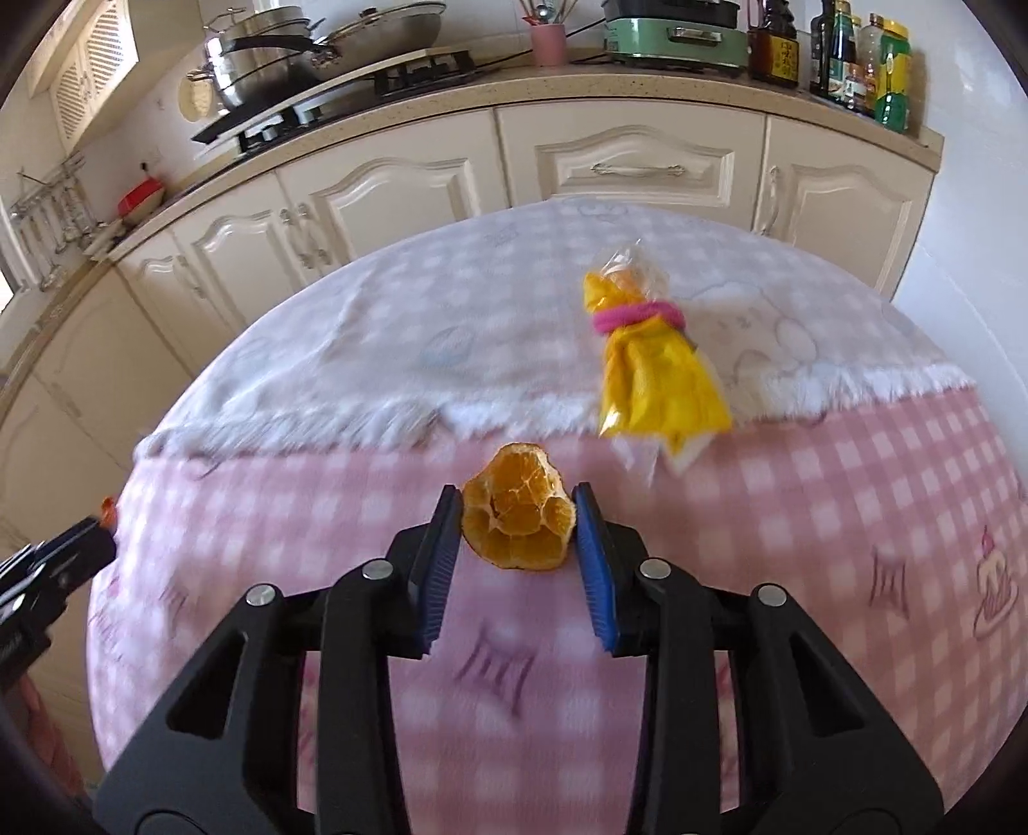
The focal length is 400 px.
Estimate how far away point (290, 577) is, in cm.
12.2
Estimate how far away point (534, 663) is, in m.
0.10
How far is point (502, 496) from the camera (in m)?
0.12
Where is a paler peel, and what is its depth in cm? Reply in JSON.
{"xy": [519, 525], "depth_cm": 11.4}
